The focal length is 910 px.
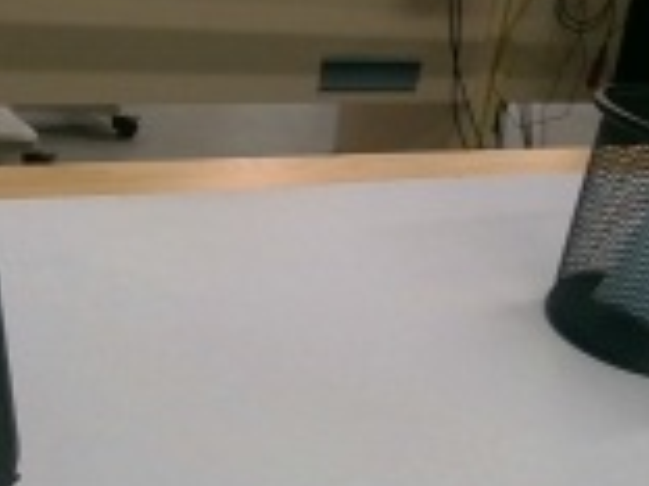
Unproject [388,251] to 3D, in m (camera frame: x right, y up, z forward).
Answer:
(0.031, -0.004, 0.433)

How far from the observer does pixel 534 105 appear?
6.106 feet

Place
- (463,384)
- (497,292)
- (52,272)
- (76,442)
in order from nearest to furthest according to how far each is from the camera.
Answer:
(76,442), (463,384), (52,272), (497,292)

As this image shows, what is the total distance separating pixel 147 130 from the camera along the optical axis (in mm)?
2307

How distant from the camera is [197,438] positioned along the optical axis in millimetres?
287

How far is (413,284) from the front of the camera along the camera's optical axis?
406 mm

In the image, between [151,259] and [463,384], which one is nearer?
[463,384]

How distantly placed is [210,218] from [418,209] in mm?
114

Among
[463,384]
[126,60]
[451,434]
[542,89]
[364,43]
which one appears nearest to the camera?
[451,434]

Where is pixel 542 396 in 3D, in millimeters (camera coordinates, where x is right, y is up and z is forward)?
(81, -57, 335)

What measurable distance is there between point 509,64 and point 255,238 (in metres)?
1.466

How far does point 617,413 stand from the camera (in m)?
0.332

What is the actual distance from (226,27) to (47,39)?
0.969 ft

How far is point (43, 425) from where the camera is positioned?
11.17 inches

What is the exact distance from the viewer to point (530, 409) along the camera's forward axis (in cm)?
32.6

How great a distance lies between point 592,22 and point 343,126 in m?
0.729

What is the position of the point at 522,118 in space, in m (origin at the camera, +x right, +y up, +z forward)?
(0.411, 0.259, 1.865)

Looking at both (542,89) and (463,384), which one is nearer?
(463,384)

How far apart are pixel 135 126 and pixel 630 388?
79.42 inches

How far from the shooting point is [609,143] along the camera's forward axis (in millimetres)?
351

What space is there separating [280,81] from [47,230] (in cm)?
126.4

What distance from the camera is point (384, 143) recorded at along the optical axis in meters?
2.110

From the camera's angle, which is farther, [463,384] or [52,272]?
[52,272]
